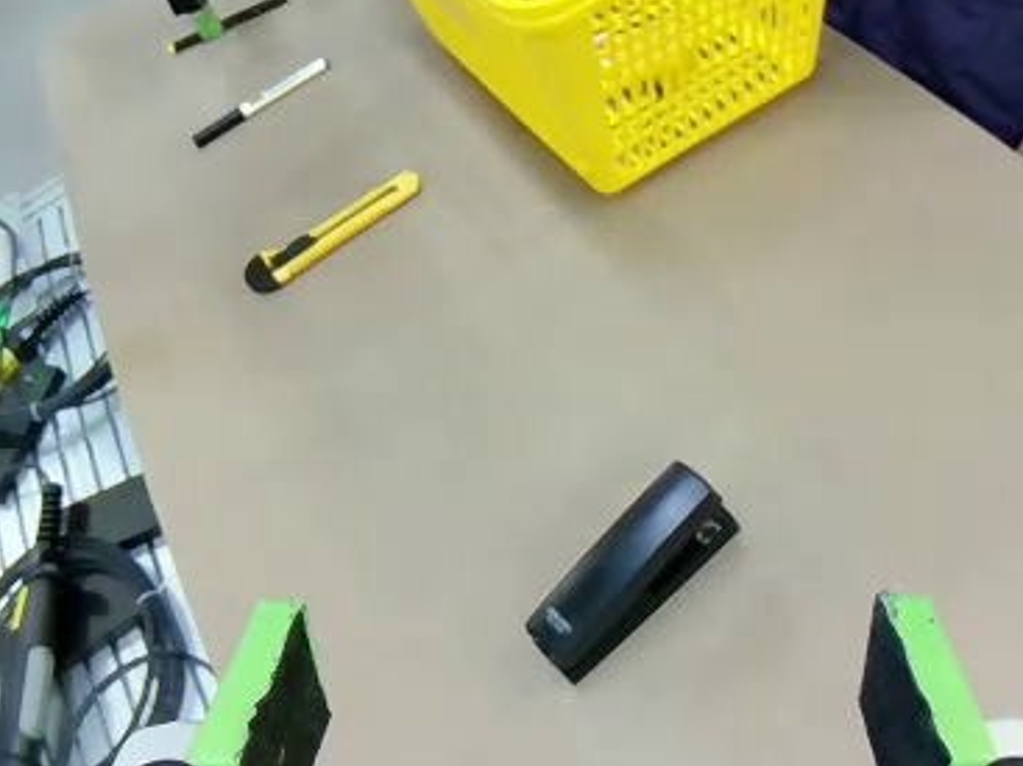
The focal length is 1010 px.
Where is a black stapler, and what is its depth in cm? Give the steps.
Position in the image: (678, 525)
Edge pixels: (547, 654), (713, 489)
Size in the image = sqrt((713 - 547)**2 + (654 - 489)**2) = 234 px
Real size ~ 11.3 cm
Depth = focal length * real size / size in the image = 1010 * 11.3 / 234 = 48.8 cm
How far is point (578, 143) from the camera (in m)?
0.64
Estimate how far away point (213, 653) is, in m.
0.53
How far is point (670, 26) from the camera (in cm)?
58.5
